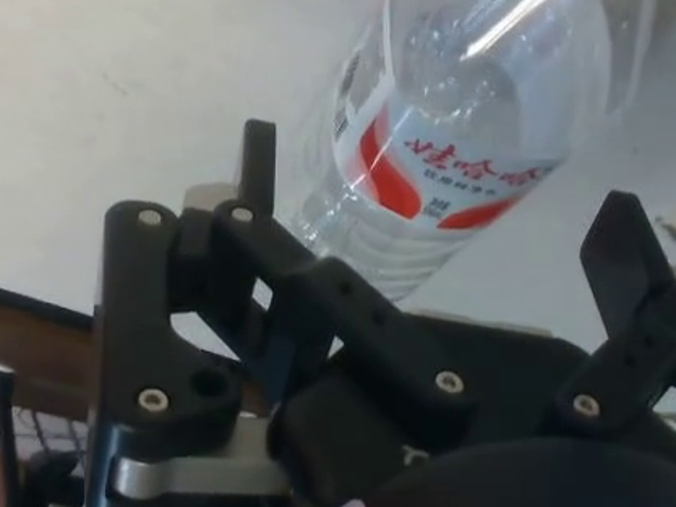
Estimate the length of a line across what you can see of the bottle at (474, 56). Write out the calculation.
Actual size ≈ 6.4 cm
Opposite edges: (379, 9), (607, 123)
Apparent size = √((607 - 379)² + (123 - 9)²) = 255 px
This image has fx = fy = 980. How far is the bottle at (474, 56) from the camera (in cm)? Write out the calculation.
Distance = focal length · actual size / apparent size = 980 · 6.4 / 255 = 24.6 cm
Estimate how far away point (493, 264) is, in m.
0.468
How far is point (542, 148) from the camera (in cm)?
24.4
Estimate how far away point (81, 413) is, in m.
1.159
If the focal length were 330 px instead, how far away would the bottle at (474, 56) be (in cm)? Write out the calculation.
Distance = focal length · actual size / apparent size = 330 · 6.4 / 255 = 8.3 cm
